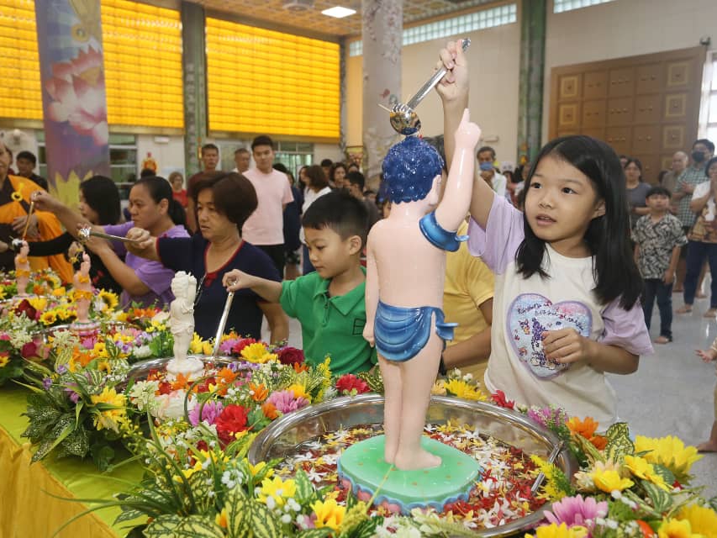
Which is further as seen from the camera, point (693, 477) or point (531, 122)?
point (531, 122)

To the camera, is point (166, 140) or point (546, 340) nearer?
point (546, 340)

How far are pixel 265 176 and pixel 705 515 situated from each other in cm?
472

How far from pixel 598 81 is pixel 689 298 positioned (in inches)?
187

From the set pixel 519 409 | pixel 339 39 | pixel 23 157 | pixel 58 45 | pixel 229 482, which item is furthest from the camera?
pixel 339 39

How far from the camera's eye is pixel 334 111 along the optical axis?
12556mm

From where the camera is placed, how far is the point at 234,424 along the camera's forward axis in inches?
40.6

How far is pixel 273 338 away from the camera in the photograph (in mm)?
2204

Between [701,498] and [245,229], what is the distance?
4630 millimetres

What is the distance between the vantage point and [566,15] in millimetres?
9225

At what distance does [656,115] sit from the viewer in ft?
27.8

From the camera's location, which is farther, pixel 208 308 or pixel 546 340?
pixel 208 308

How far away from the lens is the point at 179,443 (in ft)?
3.14

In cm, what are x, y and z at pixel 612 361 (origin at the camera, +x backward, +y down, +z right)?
(-130, 21, 57)

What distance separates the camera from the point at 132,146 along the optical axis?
9.72 meters

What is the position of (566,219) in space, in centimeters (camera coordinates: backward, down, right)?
(-121, -10, 44)

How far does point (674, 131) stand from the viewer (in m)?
8.30

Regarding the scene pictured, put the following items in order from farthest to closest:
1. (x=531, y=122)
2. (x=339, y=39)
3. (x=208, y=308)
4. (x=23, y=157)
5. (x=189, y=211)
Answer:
(x=339, y=39) → (x=531, y=122) → (x=23, y=157) → (x=189, y=211) → (x=208, y=308)

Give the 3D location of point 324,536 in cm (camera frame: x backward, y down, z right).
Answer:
(-70, 33, -4)

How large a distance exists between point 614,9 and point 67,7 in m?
7.89

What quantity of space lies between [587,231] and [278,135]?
10.7 metres

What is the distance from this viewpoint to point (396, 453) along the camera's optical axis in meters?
0.89

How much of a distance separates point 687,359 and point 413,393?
156 inches
